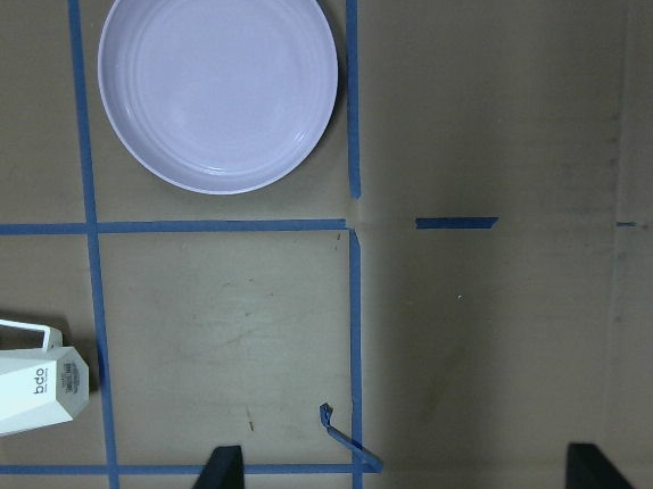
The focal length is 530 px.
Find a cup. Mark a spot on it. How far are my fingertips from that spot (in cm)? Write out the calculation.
Where the fingertips would meet: pixel (407, 448), depth ≈ 16.0 cm
Cup: pixel (32, 392), depth ≈ 43.6 cm
Ahead = object depth - fingertip depth = 43.6 - 16.0 = 27.6 cm
Right of the fingertips ≈ -29.2 cm
Down from the fingertips ≈ 5.5 cm
Distance = sqrt(ahead^2 + right^2 + down^2) = sqrt(27.6^2 + (-29.2)^2 + 5.5^2) = 40.6 cm
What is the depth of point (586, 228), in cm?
47.9
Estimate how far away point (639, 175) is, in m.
0.472
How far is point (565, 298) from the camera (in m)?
0.489
